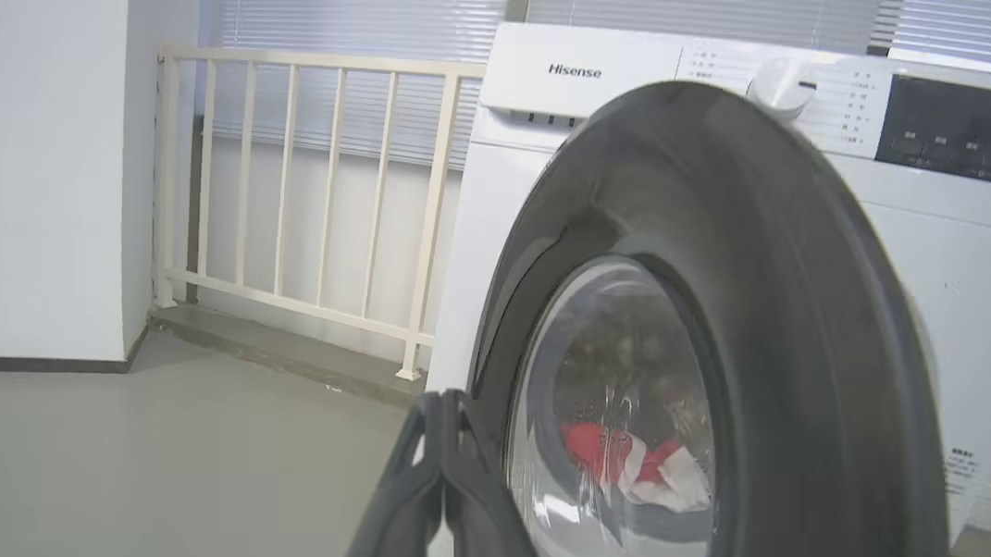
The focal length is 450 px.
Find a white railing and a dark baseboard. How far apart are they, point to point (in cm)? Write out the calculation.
White railing: pixel (347, 63), depth: about 114.7 cm
Dark baseboard: pixel (22, 364), depth: about 121.9 cm
Gap in the image plane: about 121.9 cm
Depth gap = 121.9 - 114.7 = 7.2 cm
Distance = sqrt(gap in the image plane^2 + depth gap^2) = sqrt(121.9^2 + 7.2^2) = 122.1 cm
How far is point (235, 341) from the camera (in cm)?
143.6
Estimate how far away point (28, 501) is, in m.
0.78
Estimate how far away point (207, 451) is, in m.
1.01
